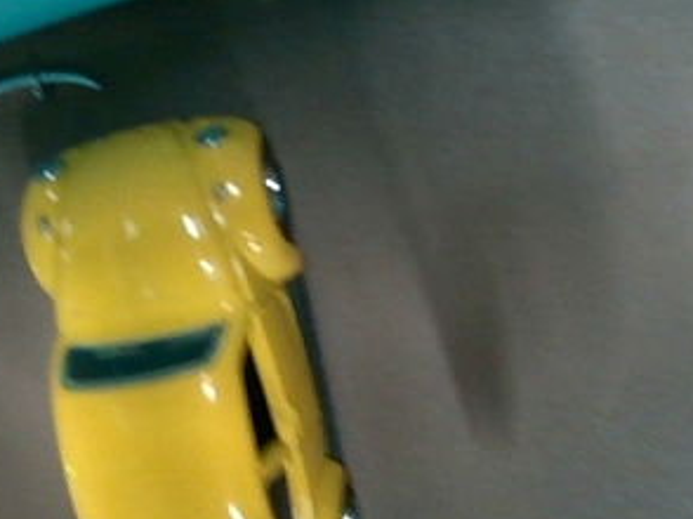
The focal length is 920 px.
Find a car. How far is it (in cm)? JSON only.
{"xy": [192, 380], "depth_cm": 15.3}
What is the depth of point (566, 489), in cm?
18.8
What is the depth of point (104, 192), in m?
0.164
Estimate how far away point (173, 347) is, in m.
0.157
